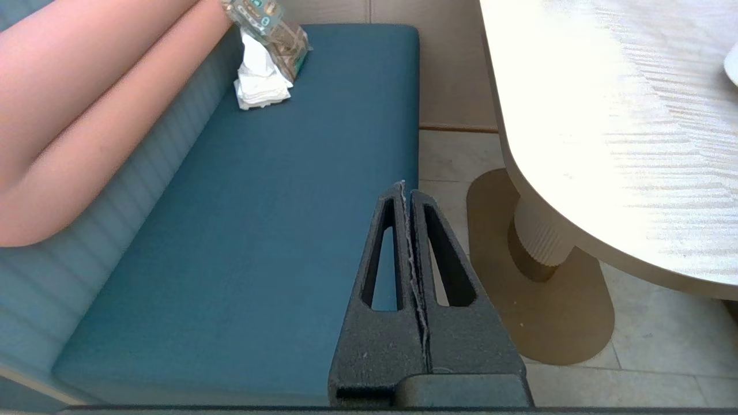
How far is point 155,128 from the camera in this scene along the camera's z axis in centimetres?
74.3

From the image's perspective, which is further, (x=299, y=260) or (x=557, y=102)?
(x=299, y=260)

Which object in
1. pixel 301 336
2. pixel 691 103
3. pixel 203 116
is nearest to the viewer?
pixel 691 103

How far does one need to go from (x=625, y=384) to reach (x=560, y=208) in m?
0.909

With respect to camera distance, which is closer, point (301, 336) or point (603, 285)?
point (301, 336)

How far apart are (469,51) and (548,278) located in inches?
33.16

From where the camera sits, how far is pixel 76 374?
54.8cm

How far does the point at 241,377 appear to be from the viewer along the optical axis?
1.709ft

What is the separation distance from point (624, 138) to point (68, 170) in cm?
70.8

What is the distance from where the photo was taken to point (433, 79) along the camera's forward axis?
1.460 m

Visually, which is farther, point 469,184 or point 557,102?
point 469,184

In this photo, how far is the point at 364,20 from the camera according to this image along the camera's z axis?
1316 millimetres

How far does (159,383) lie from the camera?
53.4 centimetres

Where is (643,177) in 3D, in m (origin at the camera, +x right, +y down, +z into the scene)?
(0.259, -0.031, 0.348)

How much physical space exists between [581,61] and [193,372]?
2.253 feet

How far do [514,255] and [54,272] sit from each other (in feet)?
3.612

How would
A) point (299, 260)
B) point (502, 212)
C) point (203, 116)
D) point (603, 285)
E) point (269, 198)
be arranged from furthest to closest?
1. point (502, 212)
2. point (603, 285)
3. point (203, 116)
4. point (269, 198)
5. point (299, 260)

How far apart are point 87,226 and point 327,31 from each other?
0.935 m

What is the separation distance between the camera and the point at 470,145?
1.605 m

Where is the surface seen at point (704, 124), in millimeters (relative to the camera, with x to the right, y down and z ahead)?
(365, -94, 401)

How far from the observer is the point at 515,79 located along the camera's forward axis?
463 mm

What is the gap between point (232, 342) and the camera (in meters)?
0.549

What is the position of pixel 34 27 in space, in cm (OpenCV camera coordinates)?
(-43.8, -24.1, 48.7)
